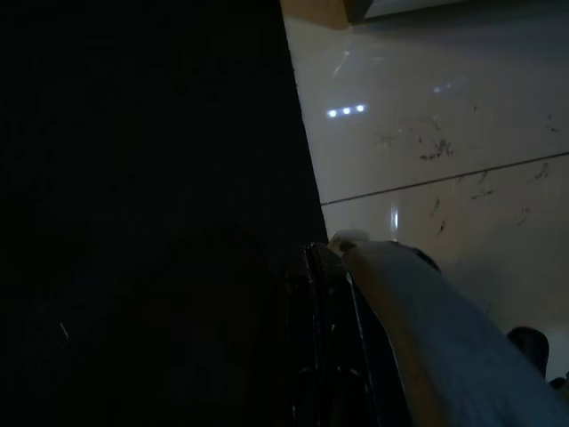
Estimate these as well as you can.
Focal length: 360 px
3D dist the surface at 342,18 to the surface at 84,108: 406 millimetres
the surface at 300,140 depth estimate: 543 millimetres
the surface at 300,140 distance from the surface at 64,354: 453 millimetres
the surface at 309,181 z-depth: 546 millimetres
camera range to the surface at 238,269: 527 millimetres
